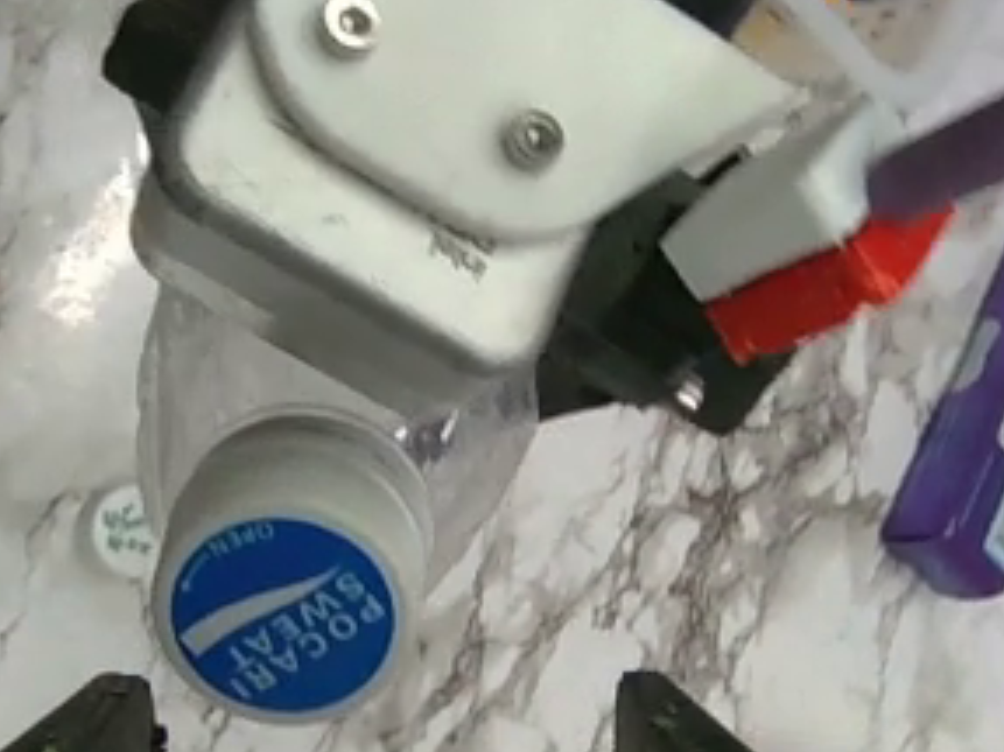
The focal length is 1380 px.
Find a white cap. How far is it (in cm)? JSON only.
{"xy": [292, 575], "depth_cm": 14.6}
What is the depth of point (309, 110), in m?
0.124
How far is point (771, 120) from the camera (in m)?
0.138
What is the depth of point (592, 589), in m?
0.543
